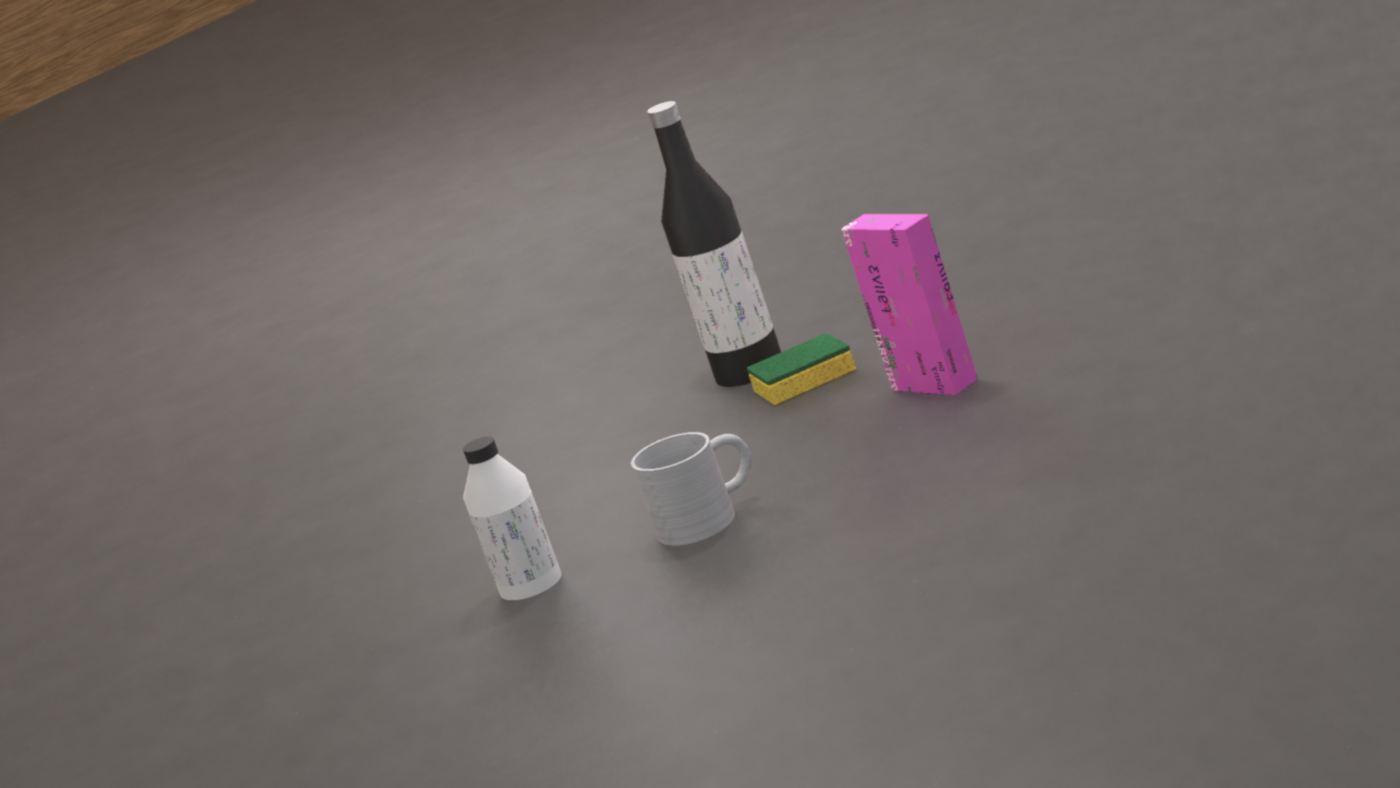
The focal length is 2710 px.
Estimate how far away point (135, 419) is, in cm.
340.5
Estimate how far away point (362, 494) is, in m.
2.89
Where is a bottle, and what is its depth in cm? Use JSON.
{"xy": [711, 258], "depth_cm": 277.8}
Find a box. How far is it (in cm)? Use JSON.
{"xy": [910, 303], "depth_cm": 260.0}
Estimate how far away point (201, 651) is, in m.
2.62
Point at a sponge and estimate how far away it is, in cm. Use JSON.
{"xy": [801, 368], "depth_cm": 274.1}
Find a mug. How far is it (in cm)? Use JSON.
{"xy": [688, 486], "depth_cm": 247.0}
